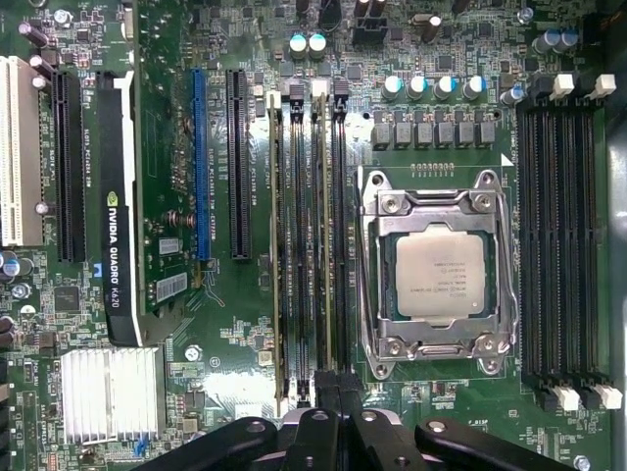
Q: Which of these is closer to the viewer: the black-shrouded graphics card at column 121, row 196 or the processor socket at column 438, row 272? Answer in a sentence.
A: In the depth comparison of the black-shrouded graphics card at column 121, row 196 and the processor socket at column 438, row 272, the closer one is the black-shrouded graphics card.
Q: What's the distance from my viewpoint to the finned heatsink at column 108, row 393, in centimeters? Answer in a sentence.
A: The finned heatsink at column 108, row 393 lies at roughly 18 cm from the camera.
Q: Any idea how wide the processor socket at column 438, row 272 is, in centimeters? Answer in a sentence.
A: From the image, the width of the processor socket at column 438, row 272 is estimated at 4 cm.
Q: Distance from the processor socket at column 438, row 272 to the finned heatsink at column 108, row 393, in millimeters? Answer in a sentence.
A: The estimated distance from the processor socket at column 438, row 272 to the finned heatsink at column 108, row 393 is 166 mm.
